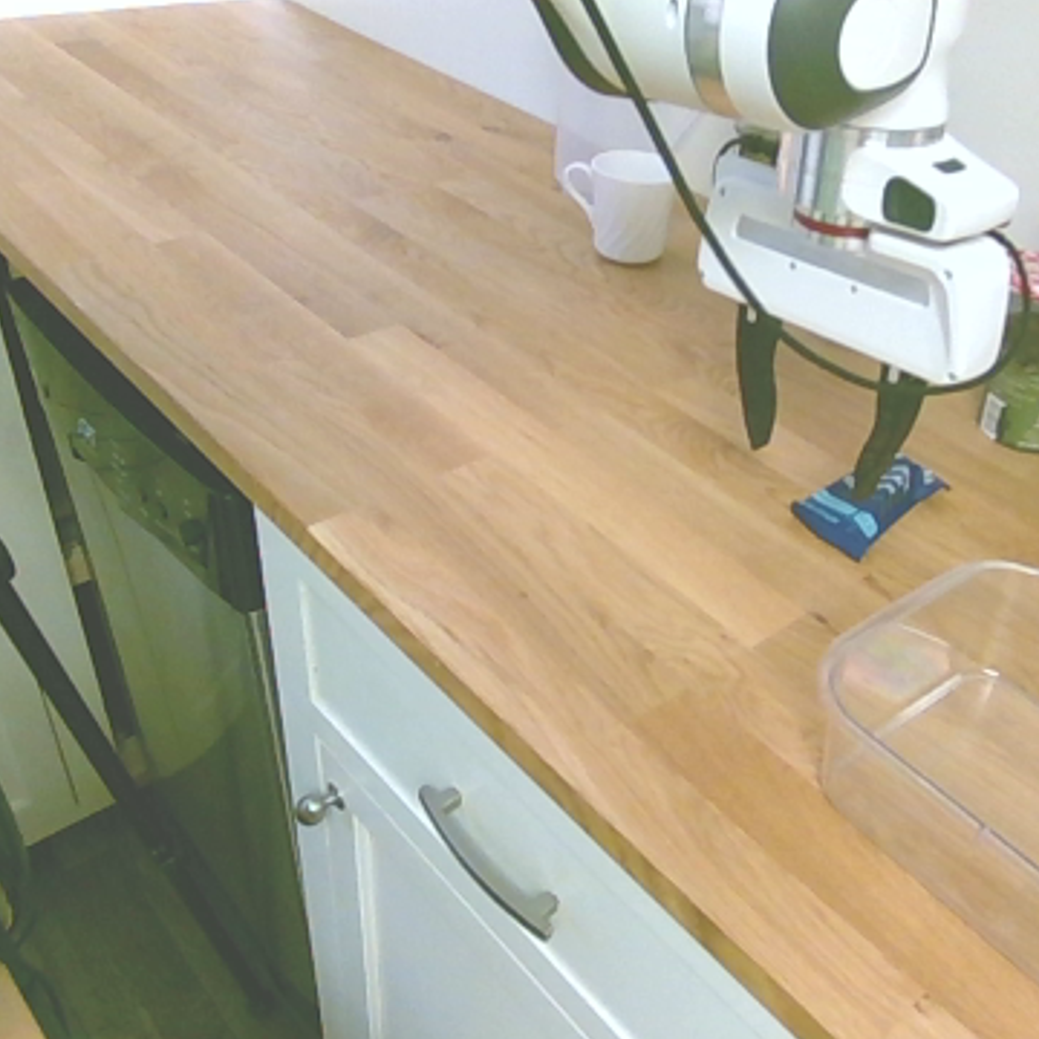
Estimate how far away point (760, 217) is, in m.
0.66
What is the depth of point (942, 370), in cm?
59.9
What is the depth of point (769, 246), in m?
0.67
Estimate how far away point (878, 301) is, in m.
0.62
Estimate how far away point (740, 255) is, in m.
0.68
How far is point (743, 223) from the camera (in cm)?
67.7
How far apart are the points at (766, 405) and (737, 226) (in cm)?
11.5
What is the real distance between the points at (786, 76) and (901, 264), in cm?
14.6
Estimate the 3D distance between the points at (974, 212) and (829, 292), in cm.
10.1
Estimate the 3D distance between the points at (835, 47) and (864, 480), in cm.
26.8
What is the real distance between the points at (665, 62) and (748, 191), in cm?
15.1
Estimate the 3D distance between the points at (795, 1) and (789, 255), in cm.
19.7
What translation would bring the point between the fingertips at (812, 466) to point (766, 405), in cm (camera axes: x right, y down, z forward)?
-2.9, -4.0, 0.7
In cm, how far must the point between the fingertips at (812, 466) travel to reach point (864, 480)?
5.2
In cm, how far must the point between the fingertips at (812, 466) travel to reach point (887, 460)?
5.8
